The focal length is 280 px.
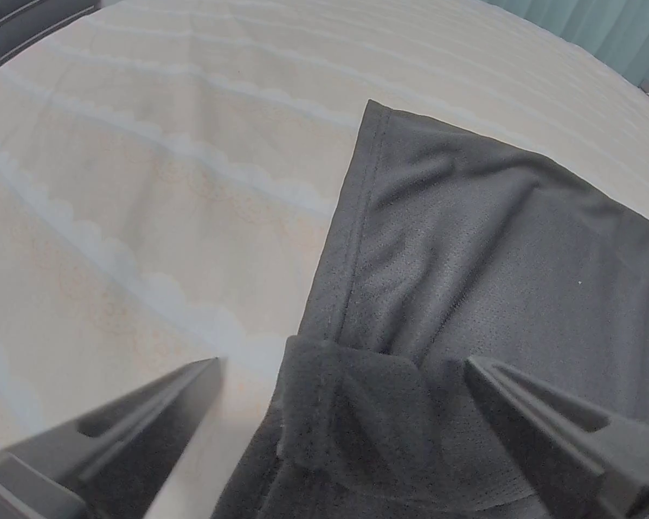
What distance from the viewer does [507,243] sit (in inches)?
5.48

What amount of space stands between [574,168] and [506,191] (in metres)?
0.14

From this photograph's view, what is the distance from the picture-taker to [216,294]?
0.382 feet

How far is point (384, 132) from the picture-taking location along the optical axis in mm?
162

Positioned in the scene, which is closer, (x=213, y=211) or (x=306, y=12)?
(x=213, y=211)

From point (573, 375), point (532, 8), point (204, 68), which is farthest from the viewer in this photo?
point (532, 8)

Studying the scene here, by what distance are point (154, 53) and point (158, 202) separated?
21.6 cm

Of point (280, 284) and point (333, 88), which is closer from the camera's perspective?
point (280, 284)

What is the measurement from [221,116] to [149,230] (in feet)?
0.32

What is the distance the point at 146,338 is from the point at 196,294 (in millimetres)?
28

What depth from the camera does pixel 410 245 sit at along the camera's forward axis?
13.3 cm

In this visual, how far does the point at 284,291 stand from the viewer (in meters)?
0.12

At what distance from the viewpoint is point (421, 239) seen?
135 mm

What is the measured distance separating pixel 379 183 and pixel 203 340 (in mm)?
115

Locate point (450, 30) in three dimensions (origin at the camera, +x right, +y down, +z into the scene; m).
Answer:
(0.208, -0.376, 0.347)

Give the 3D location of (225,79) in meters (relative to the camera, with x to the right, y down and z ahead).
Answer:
(-0.084, -0.145, 0.196)

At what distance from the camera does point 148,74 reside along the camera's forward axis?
19.5cm

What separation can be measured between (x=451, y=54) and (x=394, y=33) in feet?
0.27

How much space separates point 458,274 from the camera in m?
0.12

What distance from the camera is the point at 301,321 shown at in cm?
11.4

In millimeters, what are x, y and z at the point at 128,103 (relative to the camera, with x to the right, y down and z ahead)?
(-155, -116, 172)

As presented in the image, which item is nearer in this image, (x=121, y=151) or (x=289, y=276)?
(x=289, y=276)

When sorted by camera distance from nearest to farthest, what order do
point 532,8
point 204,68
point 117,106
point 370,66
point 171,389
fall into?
point 171,389 → point 117,106 → point 204,68 → point 370,66 → point 532,8
